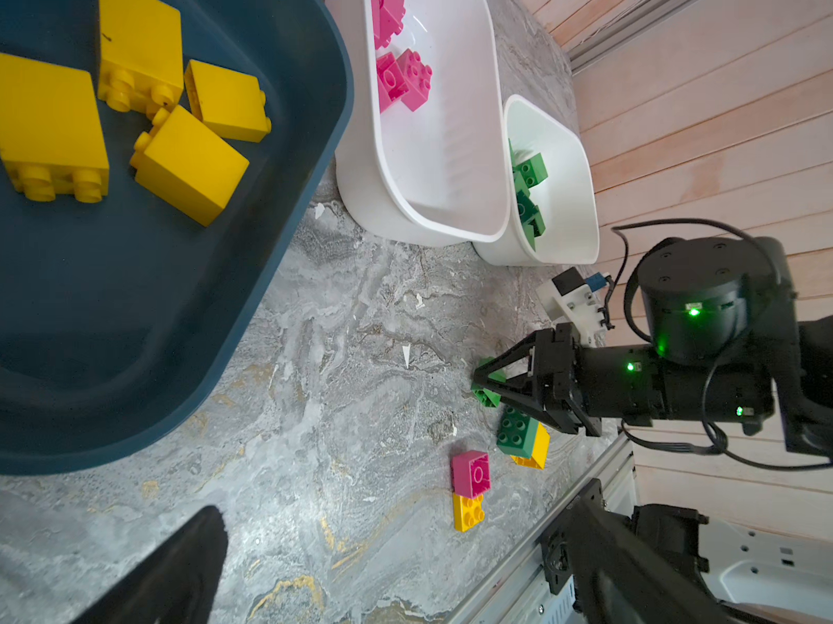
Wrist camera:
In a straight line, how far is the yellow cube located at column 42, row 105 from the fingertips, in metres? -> 0.20
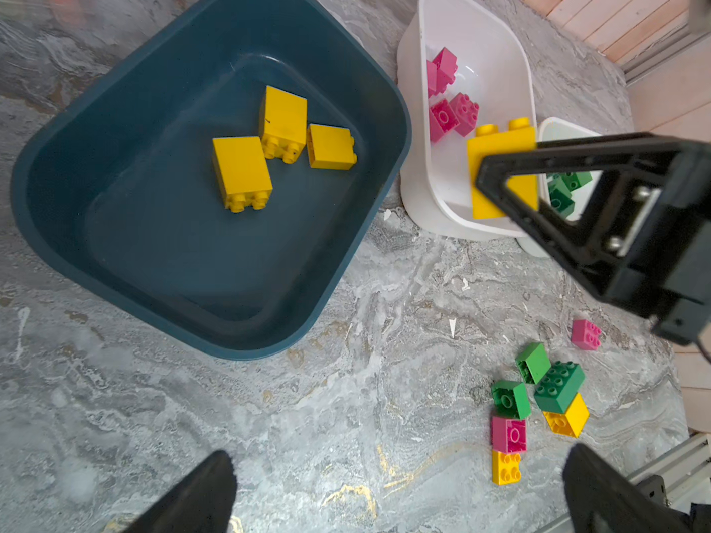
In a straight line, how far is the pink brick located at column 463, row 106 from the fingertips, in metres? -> 0.39
